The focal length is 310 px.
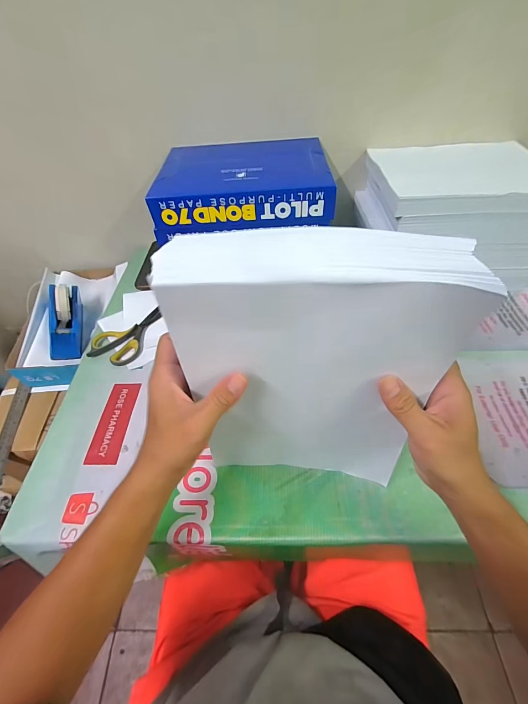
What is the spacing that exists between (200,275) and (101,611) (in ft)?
0.920

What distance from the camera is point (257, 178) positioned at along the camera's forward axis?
18.24 inches

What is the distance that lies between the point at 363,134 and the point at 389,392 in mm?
544

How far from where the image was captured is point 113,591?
0.258m

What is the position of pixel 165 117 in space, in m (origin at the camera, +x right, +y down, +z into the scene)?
(-0.176, -0.417, 0.550)

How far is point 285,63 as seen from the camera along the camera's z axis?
53.7cm

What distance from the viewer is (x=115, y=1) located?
454mm

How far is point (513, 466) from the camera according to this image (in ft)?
1.248

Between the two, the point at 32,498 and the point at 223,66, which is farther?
the point at 223,66

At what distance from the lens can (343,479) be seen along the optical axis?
378mm

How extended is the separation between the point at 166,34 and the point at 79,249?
2.858 feet

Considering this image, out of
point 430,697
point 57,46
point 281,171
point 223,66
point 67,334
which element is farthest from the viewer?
point 57,46

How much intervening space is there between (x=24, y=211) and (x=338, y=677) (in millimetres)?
1321

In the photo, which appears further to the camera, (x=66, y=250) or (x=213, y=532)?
(x=66, y=250)

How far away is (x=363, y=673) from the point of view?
32.1cm

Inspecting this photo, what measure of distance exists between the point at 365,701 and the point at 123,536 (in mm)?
278

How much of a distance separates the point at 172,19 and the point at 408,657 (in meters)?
0.939

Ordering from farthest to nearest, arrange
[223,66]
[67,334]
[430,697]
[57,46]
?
[57,46], [67,334], [223,66], [430,697]

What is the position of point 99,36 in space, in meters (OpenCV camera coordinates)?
(-0.252, -0.483, 0.474)

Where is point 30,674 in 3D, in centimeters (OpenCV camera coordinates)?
(-16.2, 22.5, 21.6)

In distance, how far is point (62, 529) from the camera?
13.81 inches

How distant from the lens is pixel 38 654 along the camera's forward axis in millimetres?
220

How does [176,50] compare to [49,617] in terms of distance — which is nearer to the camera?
[49,617]
